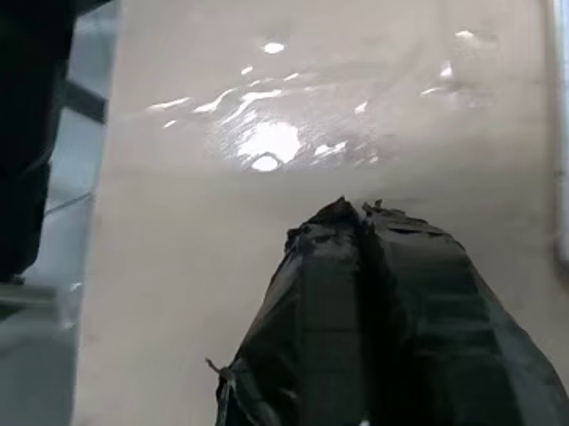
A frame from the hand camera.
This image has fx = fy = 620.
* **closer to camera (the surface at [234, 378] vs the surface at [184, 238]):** the surface at [234, 378]
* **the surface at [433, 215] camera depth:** 101 mm
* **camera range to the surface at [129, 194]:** 110 mm
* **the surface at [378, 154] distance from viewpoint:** 104 mm
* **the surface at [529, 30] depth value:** 101 mm
